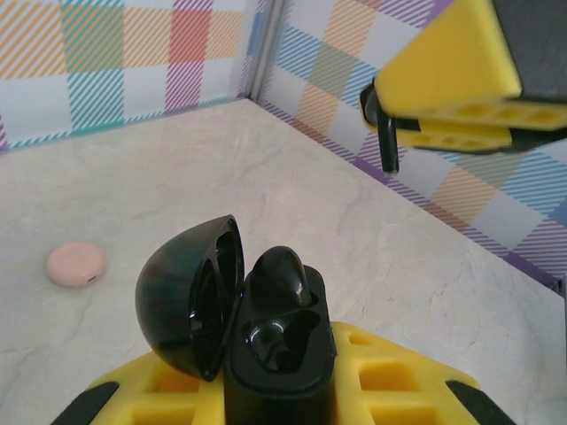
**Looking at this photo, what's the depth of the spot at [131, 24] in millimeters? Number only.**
513

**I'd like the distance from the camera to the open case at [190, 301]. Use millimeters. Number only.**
57

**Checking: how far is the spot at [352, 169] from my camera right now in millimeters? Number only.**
678

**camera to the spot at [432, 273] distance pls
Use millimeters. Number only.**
510

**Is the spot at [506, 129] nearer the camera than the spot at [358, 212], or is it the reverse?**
spot at [506, 129]

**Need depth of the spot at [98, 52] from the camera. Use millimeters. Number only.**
497

